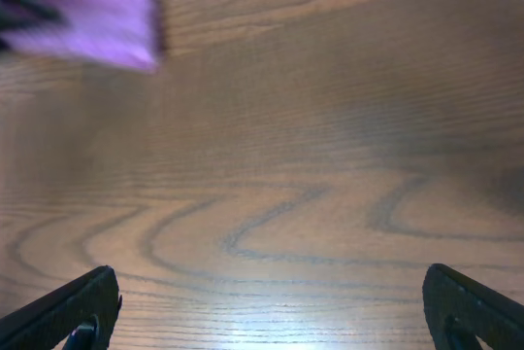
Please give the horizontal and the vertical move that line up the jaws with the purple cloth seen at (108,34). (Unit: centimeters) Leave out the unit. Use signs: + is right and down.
[-19.0, -6.7]
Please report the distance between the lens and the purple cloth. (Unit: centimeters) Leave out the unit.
37.1
